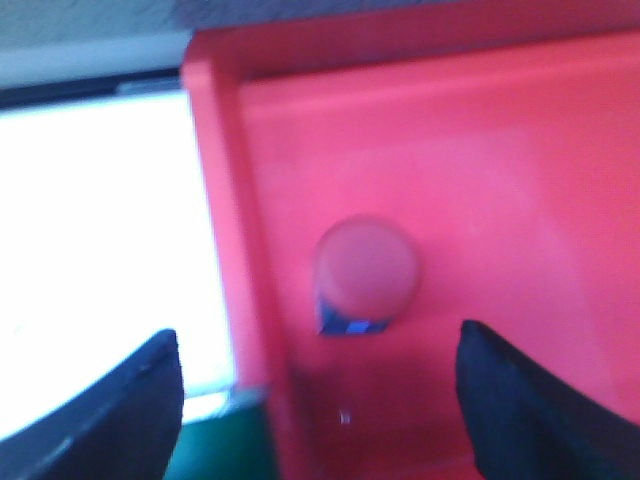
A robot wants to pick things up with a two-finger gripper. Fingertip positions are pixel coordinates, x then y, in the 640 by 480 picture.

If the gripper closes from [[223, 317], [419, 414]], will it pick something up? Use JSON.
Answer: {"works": false, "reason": "slips"}

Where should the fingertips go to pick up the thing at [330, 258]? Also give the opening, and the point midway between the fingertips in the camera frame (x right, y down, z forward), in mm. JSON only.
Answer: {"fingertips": [[294, 240], [418, 328]], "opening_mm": 60, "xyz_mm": [15, 22, 197]}

